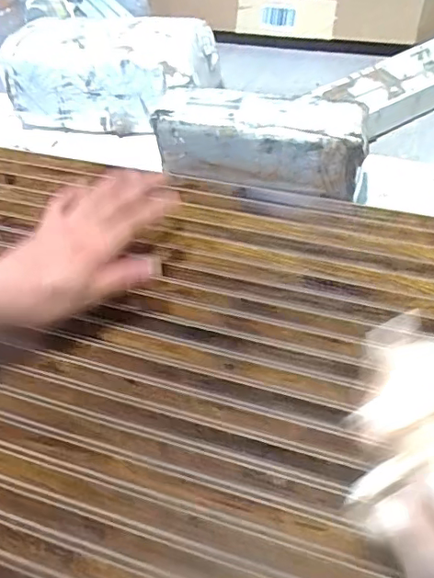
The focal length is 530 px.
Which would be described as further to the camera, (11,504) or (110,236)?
(110,236)

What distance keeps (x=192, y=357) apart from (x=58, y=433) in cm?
11.2

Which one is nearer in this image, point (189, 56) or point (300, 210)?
point (300, 210)

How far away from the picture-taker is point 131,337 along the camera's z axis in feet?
1.42

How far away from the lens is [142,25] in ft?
2.25

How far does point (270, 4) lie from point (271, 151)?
1.350ft

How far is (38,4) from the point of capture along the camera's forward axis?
3.059ft

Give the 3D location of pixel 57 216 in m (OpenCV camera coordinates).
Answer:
(-0.130, -0.059, 0.439)

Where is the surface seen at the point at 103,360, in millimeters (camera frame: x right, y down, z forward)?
(-90, 57, 421)

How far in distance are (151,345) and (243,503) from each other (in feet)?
0.48

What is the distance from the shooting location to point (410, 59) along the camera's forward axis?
67.9 centimetres

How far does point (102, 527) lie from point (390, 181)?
0.46 metres

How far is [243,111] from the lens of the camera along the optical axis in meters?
0.52

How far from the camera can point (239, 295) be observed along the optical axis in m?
0.45

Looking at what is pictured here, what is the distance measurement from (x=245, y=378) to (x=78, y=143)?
485mm

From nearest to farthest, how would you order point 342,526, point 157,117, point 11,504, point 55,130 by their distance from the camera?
point 342,526 < point 11,504 < point 157,117 < point 55,130

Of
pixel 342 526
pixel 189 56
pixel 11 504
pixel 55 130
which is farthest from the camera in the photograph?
pixel 55 130

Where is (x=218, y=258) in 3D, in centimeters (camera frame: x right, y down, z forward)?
(0.1, -2.7, 48.3)

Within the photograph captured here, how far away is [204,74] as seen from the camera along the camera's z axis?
28.40 inches

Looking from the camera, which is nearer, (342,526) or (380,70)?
(342,526)

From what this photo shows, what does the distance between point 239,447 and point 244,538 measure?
59mm

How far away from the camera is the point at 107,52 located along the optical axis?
639 mm

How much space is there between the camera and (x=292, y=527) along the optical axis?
12.77 inches
